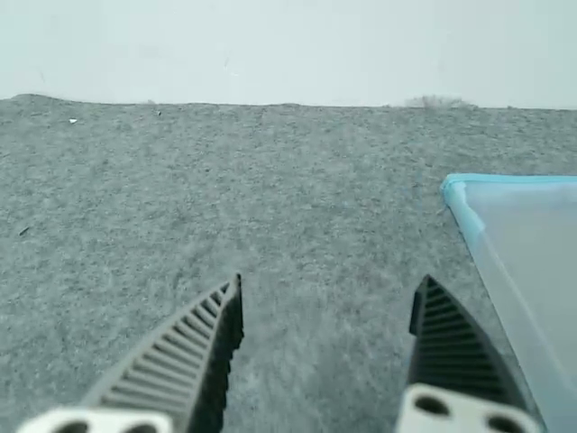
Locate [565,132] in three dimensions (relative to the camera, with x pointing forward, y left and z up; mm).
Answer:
(369, -253, 76)

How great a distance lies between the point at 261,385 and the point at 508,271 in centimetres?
17.2

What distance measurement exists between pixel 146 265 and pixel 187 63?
22.9 cm

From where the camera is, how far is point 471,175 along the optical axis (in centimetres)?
32.3

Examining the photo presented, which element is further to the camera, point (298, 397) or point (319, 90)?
point (319, 90)

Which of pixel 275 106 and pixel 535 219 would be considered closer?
pixel 535 219

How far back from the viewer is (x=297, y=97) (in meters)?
0.415

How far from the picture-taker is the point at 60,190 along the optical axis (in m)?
0.332

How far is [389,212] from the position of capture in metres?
0.303

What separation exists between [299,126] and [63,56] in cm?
25.3

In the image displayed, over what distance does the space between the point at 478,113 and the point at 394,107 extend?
0.079 metres

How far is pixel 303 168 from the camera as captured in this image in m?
0.343

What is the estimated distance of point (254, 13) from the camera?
0.371 m

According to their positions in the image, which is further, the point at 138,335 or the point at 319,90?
the point at 319,90

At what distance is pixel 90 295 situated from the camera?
26.0 centimetres

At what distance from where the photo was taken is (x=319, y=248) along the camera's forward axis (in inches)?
11.07

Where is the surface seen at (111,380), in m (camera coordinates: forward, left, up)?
(0.084, 0.036, -0.034)

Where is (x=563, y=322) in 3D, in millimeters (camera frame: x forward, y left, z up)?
(238, -162, -62)

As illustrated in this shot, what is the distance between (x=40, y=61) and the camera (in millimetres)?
421

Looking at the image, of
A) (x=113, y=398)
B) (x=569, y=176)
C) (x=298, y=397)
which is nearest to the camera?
(x=113, y=398)

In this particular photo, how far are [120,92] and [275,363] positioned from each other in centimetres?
34.2

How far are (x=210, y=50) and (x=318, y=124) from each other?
12.8cm

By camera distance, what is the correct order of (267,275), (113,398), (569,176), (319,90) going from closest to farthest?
(113,398) → (267,275) → (569,176) → (319,90)
